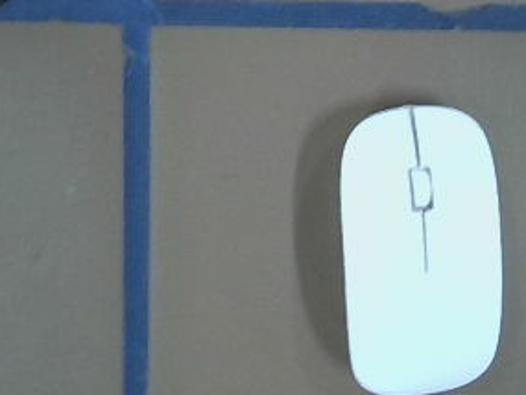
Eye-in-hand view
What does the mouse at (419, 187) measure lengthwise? 11.0 centimetres.
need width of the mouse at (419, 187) 5.7 centimetres.
